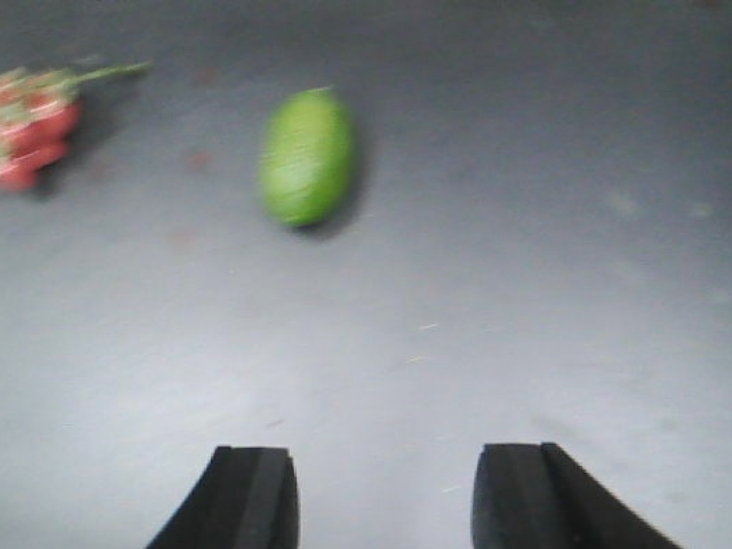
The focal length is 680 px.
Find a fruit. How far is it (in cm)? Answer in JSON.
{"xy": [308, 155], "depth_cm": 37.3}
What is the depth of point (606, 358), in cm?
37.7
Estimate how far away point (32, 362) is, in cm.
40.2
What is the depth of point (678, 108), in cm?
40.8
